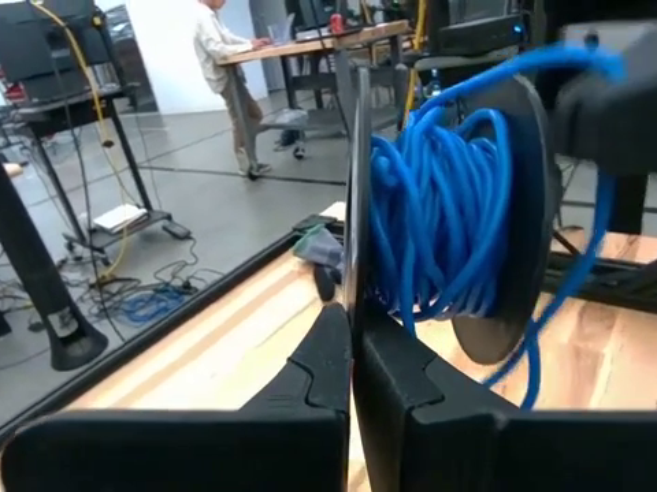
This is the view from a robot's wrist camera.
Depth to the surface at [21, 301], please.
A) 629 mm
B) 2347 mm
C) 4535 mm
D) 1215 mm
B
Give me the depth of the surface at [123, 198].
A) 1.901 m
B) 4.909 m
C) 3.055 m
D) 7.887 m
C
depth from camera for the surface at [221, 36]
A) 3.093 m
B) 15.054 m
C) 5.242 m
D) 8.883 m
A
